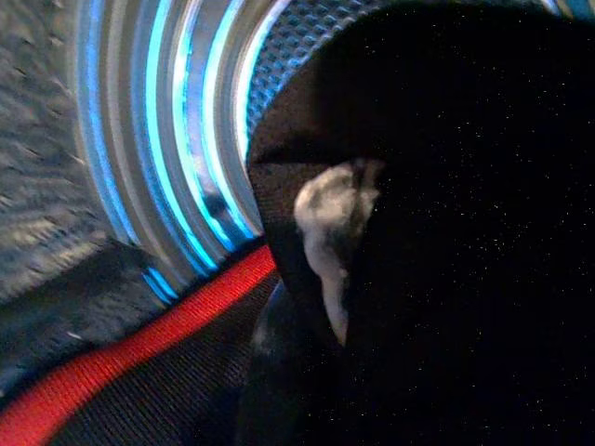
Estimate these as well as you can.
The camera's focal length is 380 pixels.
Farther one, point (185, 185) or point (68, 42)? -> Point (185, 185).
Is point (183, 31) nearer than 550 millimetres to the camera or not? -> Yes.
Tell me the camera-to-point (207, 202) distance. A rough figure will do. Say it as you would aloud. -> Four hundred forty-seven millimetres.
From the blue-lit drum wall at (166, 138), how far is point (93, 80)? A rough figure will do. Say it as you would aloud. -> Ninety-two millimetres.
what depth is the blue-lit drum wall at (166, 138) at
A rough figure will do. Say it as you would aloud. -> Four hundred thirty-one millimetres.
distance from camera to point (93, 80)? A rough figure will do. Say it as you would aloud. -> Three hundred seventy-four millimetres.
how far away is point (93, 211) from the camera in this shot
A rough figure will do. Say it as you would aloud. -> Three hundred eighty-nine millimetres.
